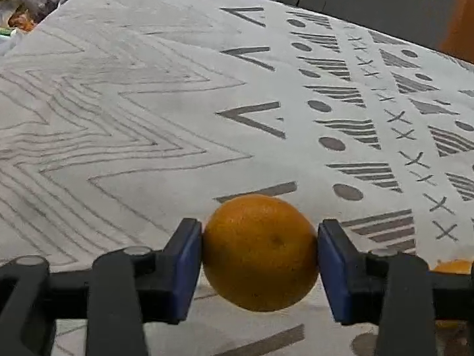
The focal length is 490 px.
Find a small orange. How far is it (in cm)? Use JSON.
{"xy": [258, 244], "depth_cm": 12.9}
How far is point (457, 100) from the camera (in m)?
0.43
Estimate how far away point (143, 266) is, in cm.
10.0
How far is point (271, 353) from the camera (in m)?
0.18
